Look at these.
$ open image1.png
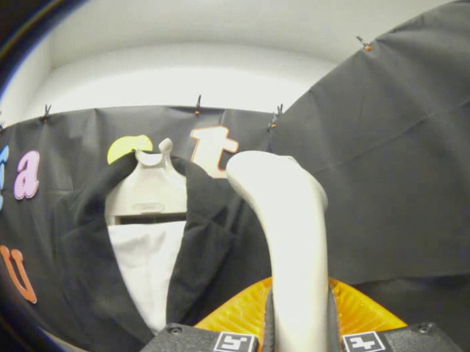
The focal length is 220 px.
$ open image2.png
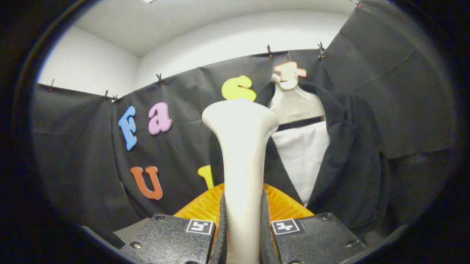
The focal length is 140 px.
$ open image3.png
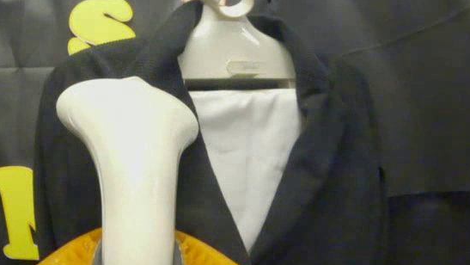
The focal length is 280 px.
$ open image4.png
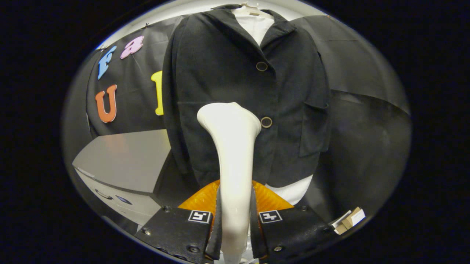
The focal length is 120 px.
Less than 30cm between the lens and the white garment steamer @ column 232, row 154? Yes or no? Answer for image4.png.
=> yes
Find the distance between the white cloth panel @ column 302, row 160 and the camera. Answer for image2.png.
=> 24.9cm
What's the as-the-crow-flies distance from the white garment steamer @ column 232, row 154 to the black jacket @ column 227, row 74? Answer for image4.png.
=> 16.0cm
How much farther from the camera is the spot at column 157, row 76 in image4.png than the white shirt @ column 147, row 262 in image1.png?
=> 22.9cm
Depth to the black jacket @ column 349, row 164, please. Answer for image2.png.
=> 20.5cm
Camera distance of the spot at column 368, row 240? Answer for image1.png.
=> 41.1cm
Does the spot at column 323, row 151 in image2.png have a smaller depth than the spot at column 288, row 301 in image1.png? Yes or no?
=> no
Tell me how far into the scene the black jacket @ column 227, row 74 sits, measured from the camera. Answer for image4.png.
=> 18.5cm
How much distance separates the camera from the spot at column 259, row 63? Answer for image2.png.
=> 78.3cm
